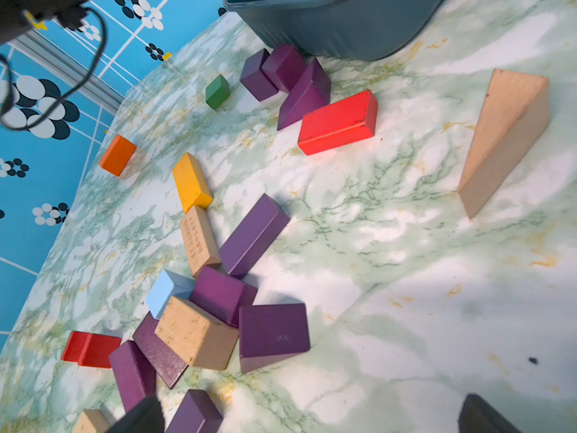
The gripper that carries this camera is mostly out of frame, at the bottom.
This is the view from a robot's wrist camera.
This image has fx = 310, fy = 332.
Determine how far the end effector tips are from the tan block at <192, 332>. Answer: 0.134 m
Determine how far the end effector tips are from the small green cube. Answer: 0.370 m
Determine how far the end effector tips are from the purple brick at <192, 429>. Answer: 0.134 m
Determine how far the end effector tips are from the red block at <338, 124>. Answer: 0.181 m
